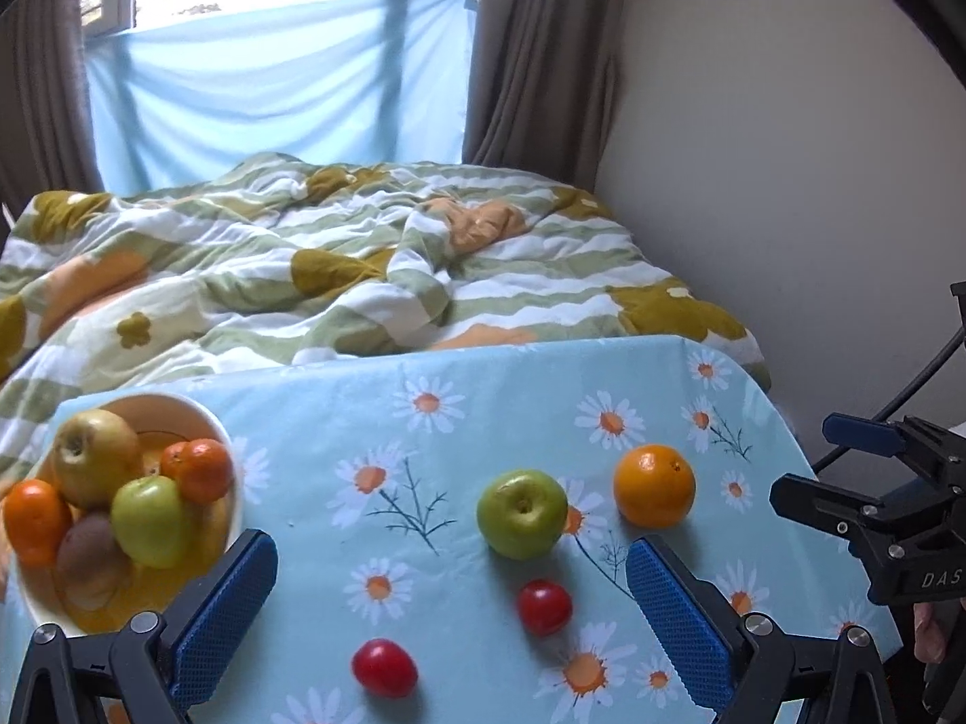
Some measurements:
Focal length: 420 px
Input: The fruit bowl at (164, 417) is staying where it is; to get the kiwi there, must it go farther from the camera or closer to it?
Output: farther
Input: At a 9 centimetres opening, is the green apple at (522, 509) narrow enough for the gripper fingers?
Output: yes
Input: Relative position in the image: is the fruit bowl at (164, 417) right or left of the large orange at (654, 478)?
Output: left
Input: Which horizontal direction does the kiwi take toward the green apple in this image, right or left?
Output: right
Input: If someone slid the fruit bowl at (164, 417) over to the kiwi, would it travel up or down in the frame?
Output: down
